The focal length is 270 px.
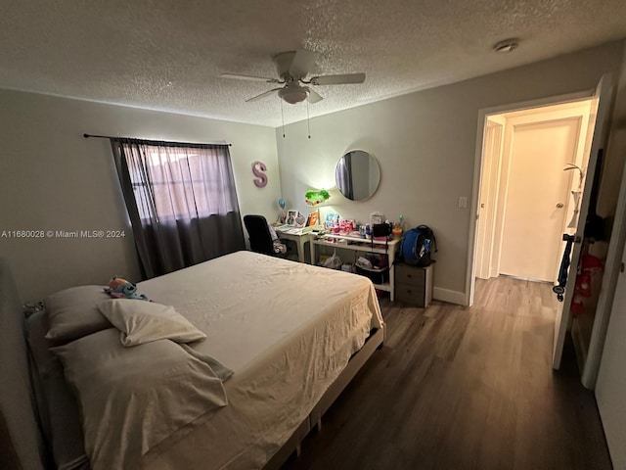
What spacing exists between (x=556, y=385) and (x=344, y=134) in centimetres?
309

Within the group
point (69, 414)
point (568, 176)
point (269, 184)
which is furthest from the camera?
point (269, 184)

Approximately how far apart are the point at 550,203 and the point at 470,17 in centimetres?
269

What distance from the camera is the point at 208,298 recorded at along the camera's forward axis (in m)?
1.93

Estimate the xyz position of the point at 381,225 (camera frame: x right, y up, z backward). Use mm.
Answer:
(794, 107, -3064)

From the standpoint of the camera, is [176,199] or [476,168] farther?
[176,199]

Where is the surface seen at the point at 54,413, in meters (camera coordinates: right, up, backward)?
(-0.99, -0.68, -1.02)

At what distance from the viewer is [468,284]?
2826 mm

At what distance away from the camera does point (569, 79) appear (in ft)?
6.69

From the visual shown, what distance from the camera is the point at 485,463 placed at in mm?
1351

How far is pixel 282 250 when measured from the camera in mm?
3588

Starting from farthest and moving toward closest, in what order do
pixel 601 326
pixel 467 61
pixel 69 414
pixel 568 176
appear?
pixel 568 176 → pixel 467 61 → pixel 601 326 → pixel 69 414

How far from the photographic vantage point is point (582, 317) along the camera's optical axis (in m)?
2.12

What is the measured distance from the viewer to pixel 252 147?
3.99m

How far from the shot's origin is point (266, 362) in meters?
1.28

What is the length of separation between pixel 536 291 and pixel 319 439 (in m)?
3.07

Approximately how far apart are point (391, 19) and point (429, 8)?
0.19m

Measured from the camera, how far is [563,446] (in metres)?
1.40

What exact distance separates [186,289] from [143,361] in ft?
3.66

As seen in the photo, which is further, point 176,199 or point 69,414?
point 176,199

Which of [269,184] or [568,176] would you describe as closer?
[568,176]

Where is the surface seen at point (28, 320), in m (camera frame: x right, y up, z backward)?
(-1.85, -0.56, -1.73)

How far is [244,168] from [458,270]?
122 inches
